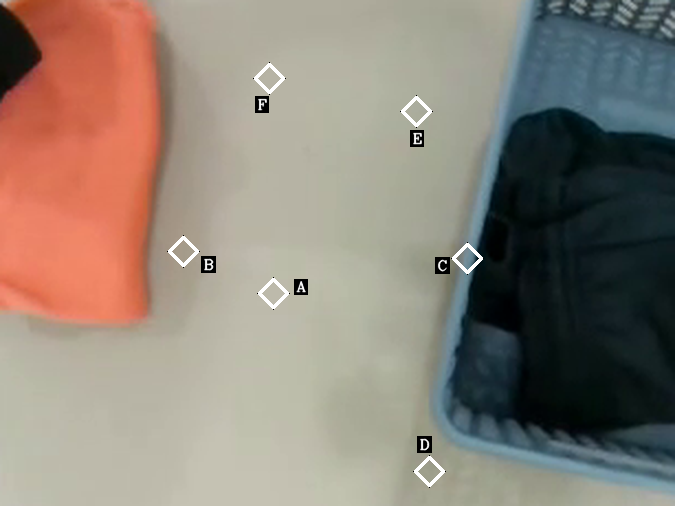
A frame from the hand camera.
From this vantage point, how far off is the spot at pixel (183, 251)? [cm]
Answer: 54.3 centimeters or so.
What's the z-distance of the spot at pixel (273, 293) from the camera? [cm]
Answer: Around 53.3 centimeters.
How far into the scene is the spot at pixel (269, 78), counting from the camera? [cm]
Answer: I'd say 55.1 centimeters.
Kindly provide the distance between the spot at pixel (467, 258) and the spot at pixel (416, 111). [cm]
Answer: About 17.3 centimeters, straight-line.
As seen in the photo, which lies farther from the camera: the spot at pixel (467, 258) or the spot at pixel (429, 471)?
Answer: My answer is the spot at pixel (429, 471).
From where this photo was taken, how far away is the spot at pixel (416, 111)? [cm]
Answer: It's 53.7 centimeters away.
